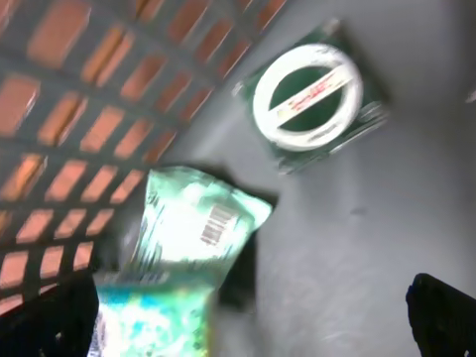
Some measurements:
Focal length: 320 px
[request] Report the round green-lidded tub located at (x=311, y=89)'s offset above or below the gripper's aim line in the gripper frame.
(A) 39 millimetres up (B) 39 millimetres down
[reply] (A)
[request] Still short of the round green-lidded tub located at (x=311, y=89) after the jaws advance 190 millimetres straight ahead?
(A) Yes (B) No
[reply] (B)
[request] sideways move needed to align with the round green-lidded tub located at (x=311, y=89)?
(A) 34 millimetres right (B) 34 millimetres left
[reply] (A)
